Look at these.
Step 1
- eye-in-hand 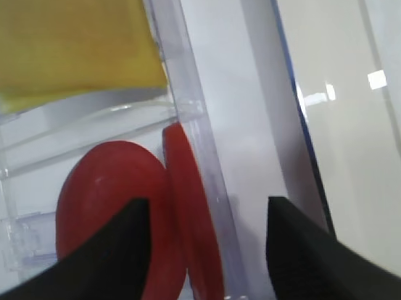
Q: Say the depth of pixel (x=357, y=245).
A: 16 centimetres
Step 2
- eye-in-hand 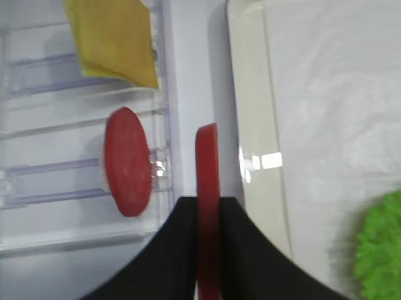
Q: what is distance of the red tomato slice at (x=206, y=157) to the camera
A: 12 centimetres
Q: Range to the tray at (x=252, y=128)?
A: 30 centimetres
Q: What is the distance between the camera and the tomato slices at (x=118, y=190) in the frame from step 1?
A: 16 centimetres
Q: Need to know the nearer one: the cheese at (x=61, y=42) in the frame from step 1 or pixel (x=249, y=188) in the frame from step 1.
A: the cheese at (x=61, y=42) in the frame from step 1
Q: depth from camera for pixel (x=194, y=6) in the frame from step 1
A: 19 centimetres
